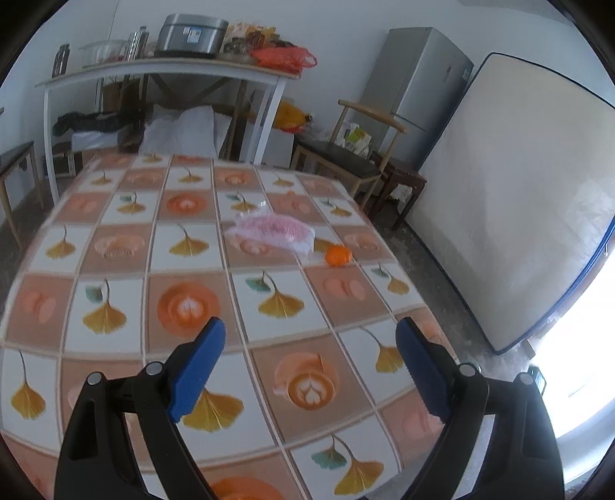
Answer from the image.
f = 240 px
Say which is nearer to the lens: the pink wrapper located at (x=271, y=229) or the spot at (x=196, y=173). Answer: The pink wrapper located at (x=271, y=229).
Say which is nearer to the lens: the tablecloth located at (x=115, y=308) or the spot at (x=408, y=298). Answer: The tablecloth located at (x=115, y=308).
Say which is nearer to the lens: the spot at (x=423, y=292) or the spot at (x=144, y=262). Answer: The spot at (x=144, y=262).
